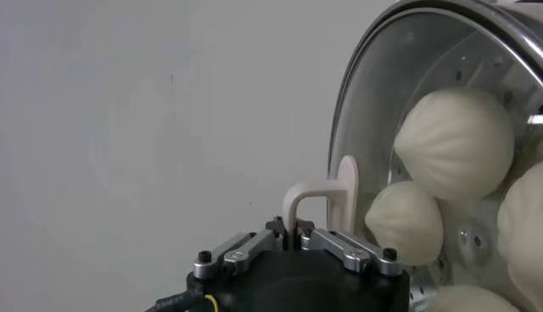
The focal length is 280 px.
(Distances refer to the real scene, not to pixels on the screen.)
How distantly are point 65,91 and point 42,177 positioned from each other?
0.168m

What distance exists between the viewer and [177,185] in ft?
1.698

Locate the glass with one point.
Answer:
(382,77)

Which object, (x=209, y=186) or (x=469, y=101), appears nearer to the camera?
(x=469, y=101)

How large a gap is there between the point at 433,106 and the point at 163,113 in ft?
1.440

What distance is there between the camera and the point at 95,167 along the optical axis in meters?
0.512

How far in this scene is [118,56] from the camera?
48.5 cm

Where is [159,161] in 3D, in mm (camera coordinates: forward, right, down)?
(511, -210, 5)

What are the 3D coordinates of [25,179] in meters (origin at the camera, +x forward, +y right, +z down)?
(0.514, -0.464, 0.038)

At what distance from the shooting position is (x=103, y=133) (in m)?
0.503

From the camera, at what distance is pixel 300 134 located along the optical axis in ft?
1.673

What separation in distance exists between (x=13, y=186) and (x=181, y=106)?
35.3 centimetres

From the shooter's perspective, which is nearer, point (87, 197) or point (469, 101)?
point (469, 101)

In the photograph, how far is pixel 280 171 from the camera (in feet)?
1.700

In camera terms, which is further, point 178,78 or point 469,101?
point 178,78

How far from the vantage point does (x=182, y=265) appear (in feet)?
1.764

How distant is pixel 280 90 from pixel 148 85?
0.236 metres

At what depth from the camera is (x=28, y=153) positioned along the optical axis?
0.507 metres
